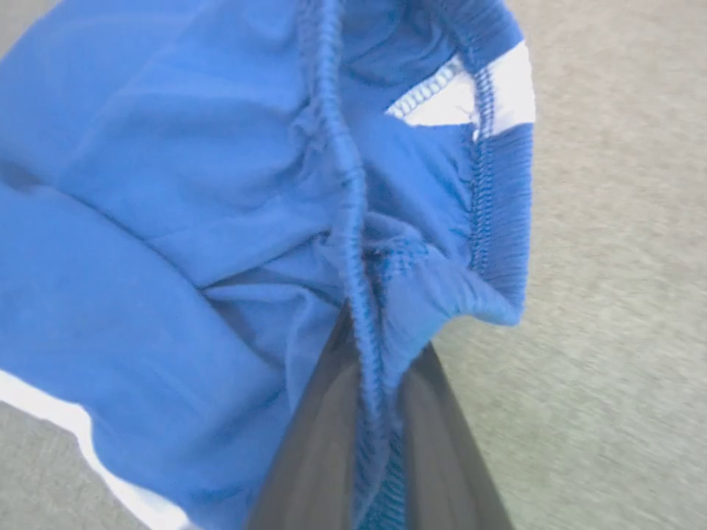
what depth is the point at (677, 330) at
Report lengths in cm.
It's 12 centimetres away.
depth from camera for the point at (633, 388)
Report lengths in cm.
About 12 centimetres.
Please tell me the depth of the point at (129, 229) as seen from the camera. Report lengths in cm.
Roughly 14 centimetres from the viewpoint.
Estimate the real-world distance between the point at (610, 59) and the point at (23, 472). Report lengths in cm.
I get 29 centimetres.
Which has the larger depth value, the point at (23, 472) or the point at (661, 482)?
The point at (23, 472) lies farther out.
